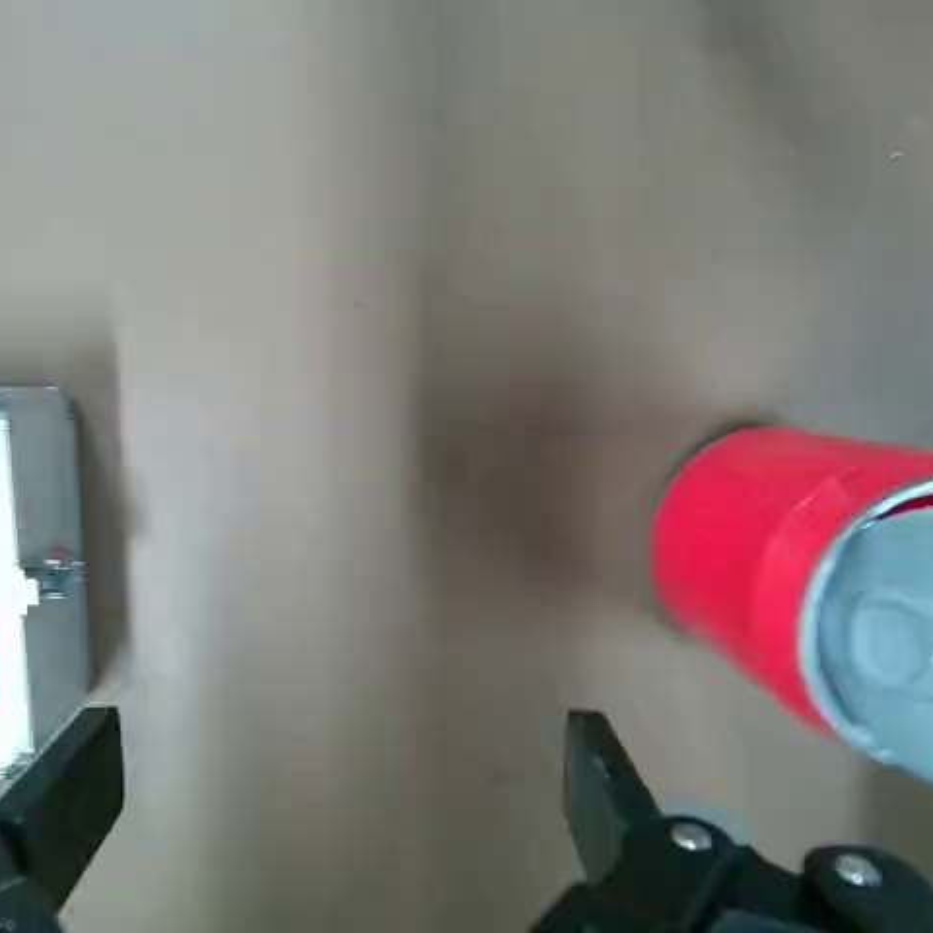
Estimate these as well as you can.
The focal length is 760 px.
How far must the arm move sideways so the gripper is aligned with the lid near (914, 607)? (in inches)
right: 10.8 in

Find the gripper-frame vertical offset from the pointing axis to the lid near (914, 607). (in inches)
down: 1.8 in

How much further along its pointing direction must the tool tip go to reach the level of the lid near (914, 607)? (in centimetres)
22.9 cm

